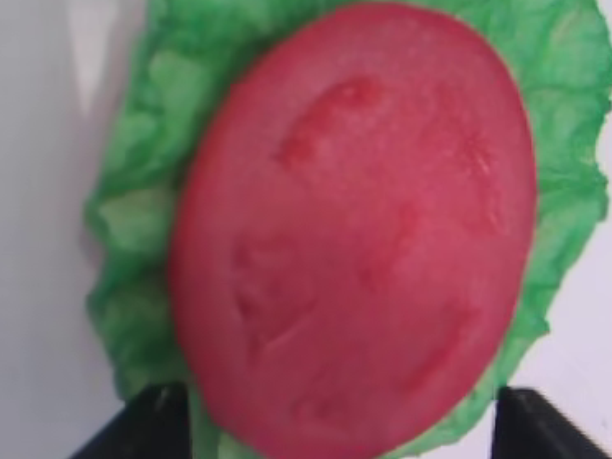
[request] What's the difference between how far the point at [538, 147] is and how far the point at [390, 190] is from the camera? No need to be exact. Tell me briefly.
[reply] About 3 centimeters.
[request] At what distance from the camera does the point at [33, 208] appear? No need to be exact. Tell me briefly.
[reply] About 14 centimeters.
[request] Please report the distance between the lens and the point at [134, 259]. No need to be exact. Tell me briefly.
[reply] It's about 13 centimeters away.
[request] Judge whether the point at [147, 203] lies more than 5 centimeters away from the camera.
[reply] Yes.
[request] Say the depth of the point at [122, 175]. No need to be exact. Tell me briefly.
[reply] Estimated at 13 centimeters.
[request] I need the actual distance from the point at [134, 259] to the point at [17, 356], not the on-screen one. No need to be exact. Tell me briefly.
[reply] I get 3 centimeters.
